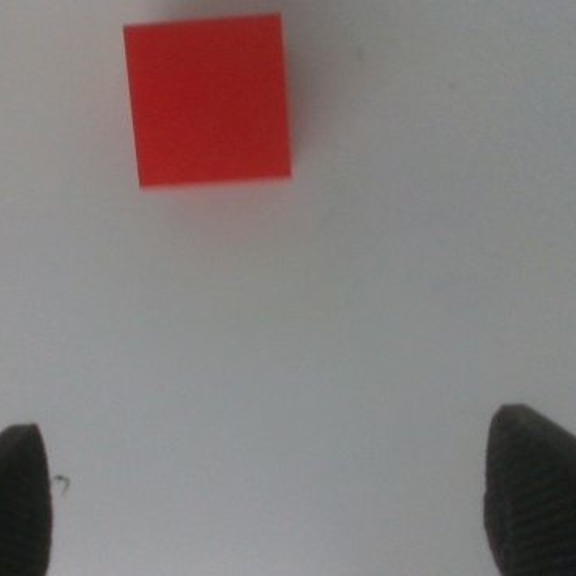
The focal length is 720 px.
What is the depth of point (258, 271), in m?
0.279
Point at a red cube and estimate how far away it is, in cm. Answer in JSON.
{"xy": [212, 100], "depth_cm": 22.1}
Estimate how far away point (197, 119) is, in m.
0.222
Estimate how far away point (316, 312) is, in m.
0.280
